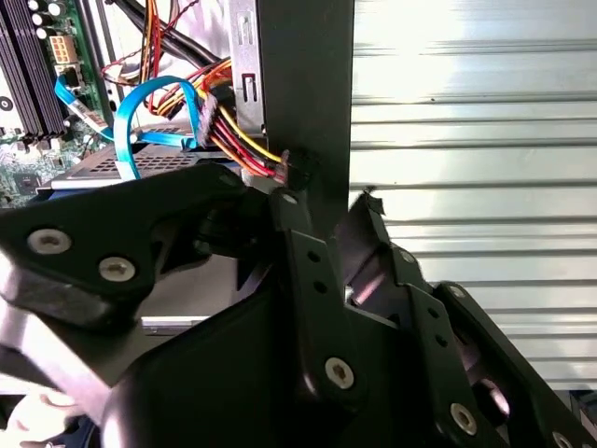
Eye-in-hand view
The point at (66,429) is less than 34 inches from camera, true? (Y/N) Y
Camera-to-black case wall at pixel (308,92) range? roughly 6.0 inches
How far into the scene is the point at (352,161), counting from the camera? roughly 13.6 inches
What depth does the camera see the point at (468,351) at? roughly 4.0 inches
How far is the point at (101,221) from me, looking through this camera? roughly 2.9 inches
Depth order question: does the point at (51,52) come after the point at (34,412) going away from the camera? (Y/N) N
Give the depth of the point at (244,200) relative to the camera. roughly 4.4 inches
